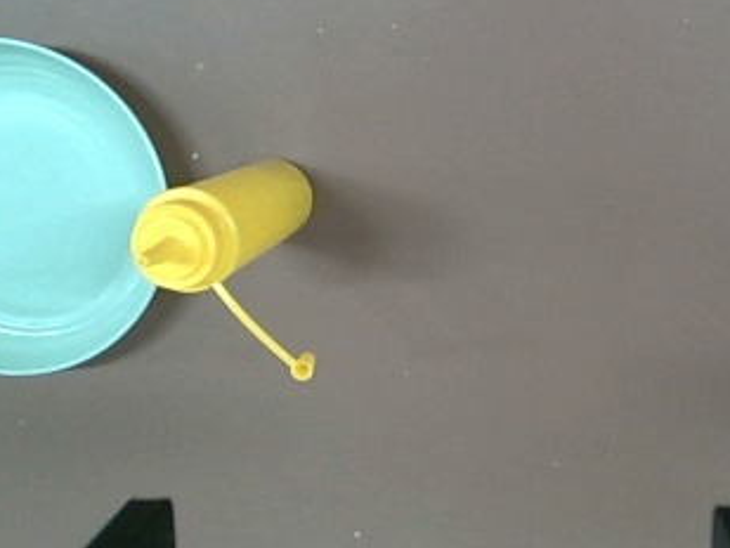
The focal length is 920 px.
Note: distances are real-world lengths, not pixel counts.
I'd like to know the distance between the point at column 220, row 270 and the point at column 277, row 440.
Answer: About 198mm.
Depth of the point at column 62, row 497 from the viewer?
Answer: 631mm.
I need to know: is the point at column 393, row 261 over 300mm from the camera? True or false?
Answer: True.
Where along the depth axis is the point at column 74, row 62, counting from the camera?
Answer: About 530mm from the camera.
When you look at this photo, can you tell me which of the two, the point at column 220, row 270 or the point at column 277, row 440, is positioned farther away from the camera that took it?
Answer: My answer is the point at column 277, row 440.
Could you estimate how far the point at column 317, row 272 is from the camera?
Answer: 560mm from the camera.
